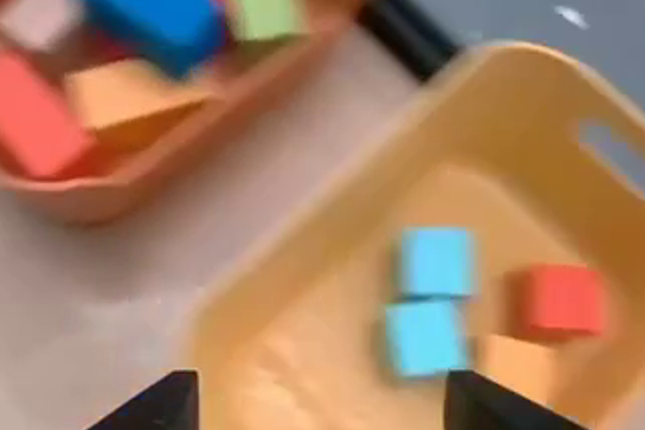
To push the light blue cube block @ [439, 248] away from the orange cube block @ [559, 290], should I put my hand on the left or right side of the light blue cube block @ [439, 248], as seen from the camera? right
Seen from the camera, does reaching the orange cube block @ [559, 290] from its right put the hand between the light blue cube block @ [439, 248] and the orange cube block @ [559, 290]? no
